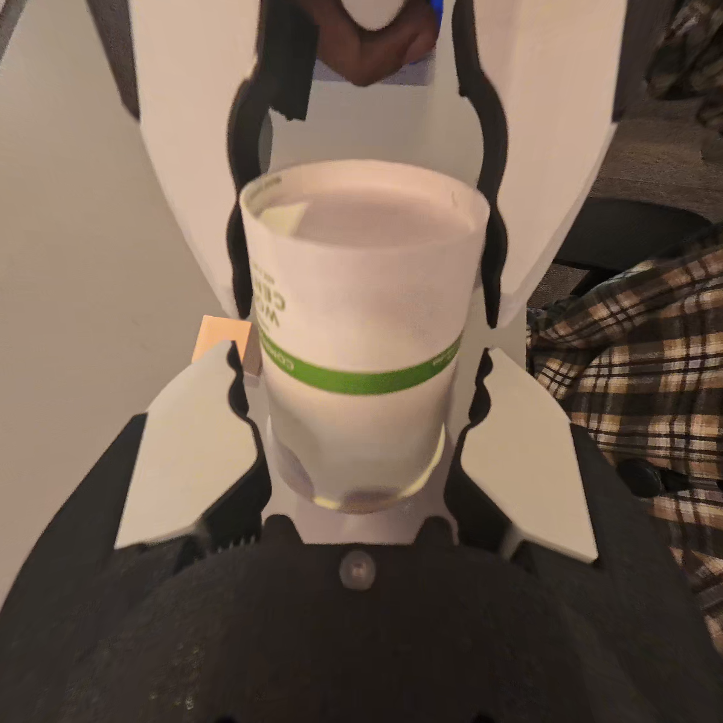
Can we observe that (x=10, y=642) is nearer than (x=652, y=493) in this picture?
Yes

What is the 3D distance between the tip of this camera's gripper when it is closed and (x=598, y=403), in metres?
0.29

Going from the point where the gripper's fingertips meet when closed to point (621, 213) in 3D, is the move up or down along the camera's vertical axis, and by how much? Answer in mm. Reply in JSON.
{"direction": "up", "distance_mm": 161}

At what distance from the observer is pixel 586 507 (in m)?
0.06

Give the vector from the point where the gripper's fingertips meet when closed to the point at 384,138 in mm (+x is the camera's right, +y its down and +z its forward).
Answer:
(25, -223, 172)

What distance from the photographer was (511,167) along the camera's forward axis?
7.0 centimetres

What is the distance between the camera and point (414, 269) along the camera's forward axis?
0.06 m

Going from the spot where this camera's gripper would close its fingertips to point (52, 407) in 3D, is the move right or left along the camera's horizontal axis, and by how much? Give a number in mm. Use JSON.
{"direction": "left", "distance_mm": 265}

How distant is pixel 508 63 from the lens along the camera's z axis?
61 millimetres

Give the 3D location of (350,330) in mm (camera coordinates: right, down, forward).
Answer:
(-3, -7, 70)

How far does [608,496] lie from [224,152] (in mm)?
118

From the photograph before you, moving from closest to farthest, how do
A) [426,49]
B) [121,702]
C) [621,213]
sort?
[121,702]
[426,49]
[621,213]

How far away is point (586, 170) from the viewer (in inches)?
2.74

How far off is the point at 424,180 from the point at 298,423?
8.3cm

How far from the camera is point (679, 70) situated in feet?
0.62

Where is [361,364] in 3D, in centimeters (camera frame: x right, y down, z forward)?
(0.0, 0.1, 7.6)

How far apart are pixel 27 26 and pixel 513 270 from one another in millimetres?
606

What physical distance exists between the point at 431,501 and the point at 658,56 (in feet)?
1.10

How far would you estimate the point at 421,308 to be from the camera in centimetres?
6.9

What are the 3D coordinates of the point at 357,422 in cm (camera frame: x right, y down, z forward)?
(-0.1, 1.8, 8.8)

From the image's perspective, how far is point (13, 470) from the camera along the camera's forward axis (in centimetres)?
25.2

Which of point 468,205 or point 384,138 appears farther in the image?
point 384,138

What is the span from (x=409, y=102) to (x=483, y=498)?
40.2 centimetres

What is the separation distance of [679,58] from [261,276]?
292 mm

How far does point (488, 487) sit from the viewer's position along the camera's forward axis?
0.07 meters

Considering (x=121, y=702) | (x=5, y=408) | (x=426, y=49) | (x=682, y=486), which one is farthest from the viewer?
(x=5, y=408)
